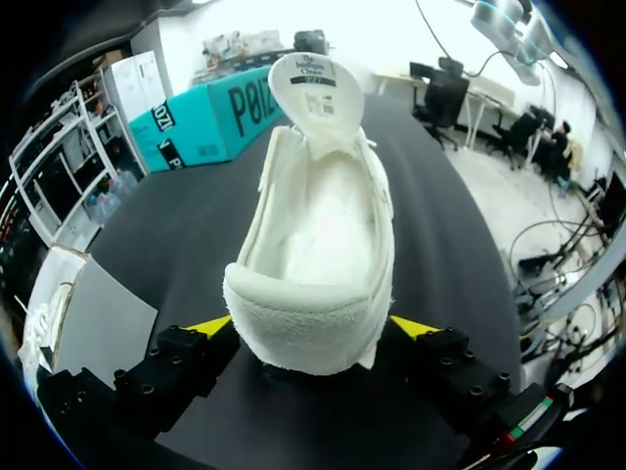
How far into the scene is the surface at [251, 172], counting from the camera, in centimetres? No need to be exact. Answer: 31 centimetres, roughly.
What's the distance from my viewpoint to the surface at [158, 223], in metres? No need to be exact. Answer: 0.25 metres.
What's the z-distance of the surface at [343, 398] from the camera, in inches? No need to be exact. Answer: Looks like 5 inches.
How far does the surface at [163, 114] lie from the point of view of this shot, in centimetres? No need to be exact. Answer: Its depth is about 26 centimetres.
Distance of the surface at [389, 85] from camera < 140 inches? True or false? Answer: True.
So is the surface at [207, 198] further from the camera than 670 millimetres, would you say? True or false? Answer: False.
